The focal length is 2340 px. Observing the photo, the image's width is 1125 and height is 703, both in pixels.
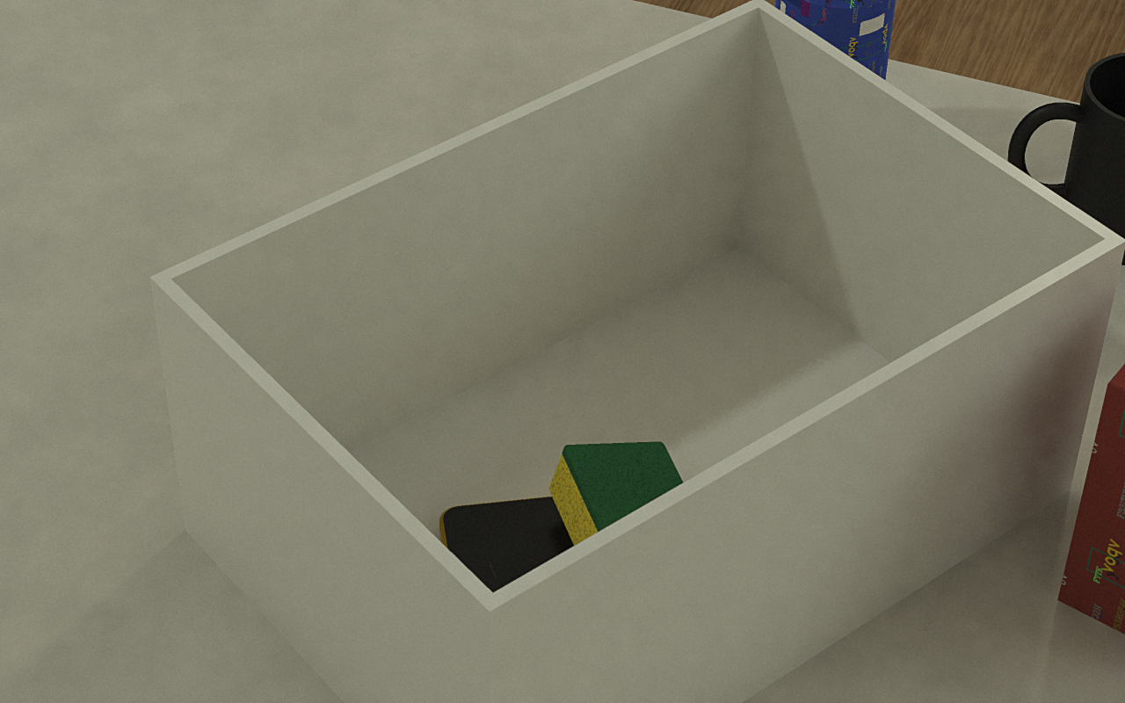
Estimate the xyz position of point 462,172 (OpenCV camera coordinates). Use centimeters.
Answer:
(-5.0, -9.0, 117.3)

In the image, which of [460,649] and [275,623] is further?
[275,623]

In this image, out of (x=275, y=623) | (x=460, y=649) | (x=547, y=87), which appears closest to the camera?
(x=460, y=649)

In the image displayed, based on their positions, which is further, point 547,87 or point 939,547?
point 547,87

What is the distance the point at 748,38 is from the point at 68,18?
0.508m

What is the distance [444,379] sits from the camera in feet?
4.118

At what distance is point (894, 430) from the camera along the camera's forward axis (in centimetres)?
106.7

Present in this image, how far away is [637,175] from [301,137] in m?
0.271

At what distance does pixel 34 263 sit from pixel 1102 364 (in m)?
0.610

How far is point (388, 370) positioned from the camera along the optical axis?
122.0 centimetres

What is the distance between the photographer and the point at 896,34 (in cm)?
278.0

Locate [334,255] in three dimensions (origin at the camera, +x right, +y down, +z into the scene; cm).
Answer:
(-11.2, -4.7, 114.5)

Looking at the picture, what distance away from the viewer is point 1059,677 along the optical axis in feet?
3.715

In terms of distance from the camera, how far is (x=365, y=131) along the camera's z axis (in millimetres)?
1449

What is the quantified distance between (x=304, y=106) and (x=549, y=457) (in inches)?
13.73

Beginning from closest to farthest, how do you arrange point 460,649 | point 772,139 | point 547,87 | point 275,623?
point 460,649 → point 275,623 → point 772,139 → point 547,87

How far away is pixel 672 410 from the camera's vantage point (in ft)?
4.143

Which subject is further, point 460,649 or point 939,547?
point 939,547

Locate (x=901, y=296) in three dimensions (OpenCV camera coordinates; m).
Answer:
(0.182, -0.030, 1.260)

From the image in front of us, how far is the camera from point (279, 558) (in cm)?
110.3

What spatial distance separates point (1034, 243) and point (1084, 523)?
0.459 ft

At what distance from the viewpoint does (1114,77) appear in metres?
1.354

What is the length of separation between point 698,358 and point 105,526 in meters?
0.335
